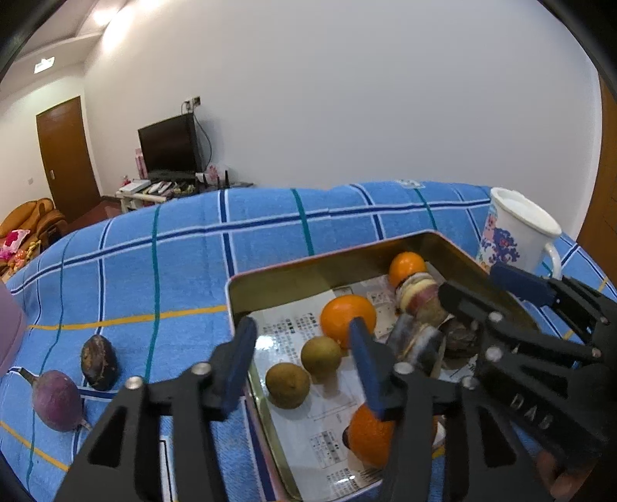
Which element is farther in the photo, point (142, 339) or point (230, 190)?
point (230, 190)

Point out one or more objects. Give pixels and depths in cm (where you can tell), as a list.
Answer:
- dark wrinkled fruit (98,361)
- blue checked cloth (154,270): 20.2 cm
- purple radish-like root (58,400)

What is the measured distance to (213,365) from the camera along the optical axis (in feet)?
0.25

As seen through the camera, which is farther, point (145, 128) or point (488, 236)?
point (145, 128)

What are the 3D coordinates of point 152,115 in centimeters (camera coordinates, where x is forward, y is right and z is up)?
(148.2, -133.8, 133.7)

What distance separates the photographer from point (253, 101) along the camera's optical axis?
111.8cm

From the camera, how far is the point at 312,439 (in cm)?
11.2

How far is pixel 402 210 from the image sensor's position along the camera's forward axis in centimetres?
24.5

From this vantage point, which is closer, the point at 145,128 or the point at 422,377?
the point at 422,377

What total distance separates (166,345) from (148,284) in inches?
2.78

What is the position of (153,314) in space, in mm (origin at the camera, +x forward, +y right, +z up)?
(185, -139, -47)

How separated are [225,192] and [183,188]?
143.6 cm

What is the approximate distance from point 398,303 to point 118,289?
269mm

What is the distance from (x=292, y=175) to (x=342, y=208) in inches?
45.79

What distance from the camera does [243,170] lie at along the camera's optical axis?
143.2 centimetres

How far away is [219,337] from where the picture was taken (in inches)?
6.87

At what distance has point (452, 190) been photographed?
27.3 cm

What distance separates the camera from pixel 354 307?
15.3 centimetres
